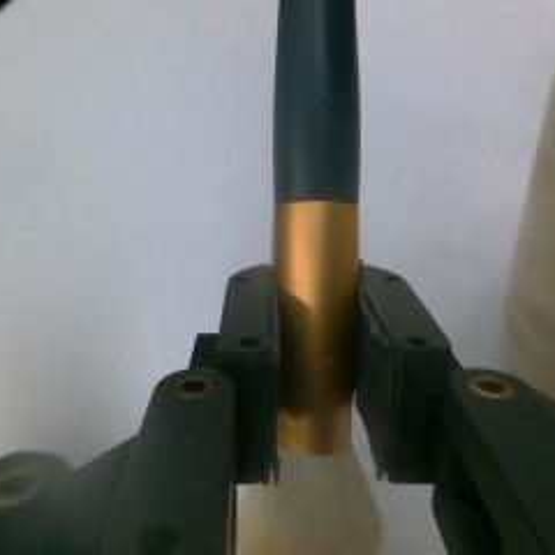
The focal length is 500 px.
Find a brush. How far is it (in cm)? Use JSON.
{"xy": [311, 514], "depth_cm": 8.5}
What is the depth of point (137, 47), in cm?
32.5
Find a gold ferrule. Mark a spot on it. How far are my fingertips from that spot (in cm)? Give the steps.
Where the fingertips would meet: at (307, 305), depth ~ 11.2 cm
Gold ferrule: at (313, 241), depth ~ 8.3 cm
Ahead = object depth - fingertip depth = 8.3 - 11.2 = -2.9 cm
Right of the fingertips ~ -0.1 cm
Down from the fingertips ~ -1.2 cm
Distance = sqrt(ahead**2 + right**2 + down**2) = sqrt((-2.9)**2 + (-0.1)**2 + (-1.2)**2) = 3.1 cm
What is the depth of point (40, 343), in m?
0.22
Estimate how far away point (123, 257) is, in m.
0.23
